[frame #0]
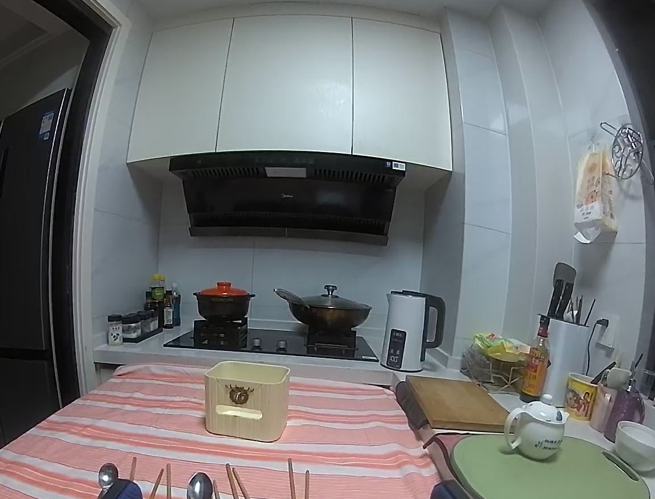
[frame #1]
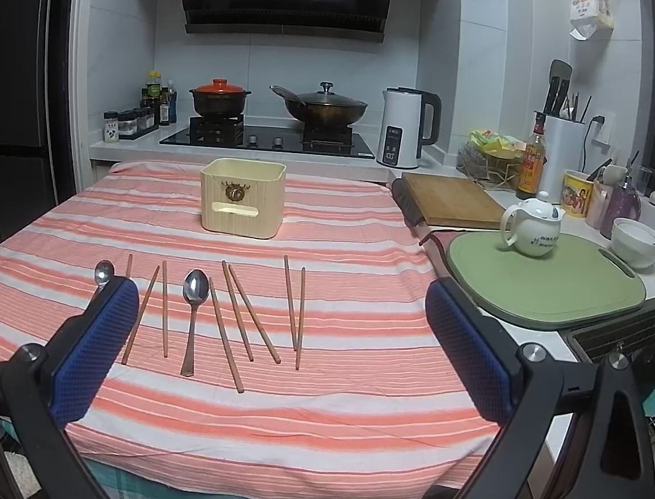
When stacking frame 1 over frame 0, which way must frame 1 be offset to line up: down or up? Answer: down
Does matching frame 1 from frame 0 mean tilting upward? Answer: no
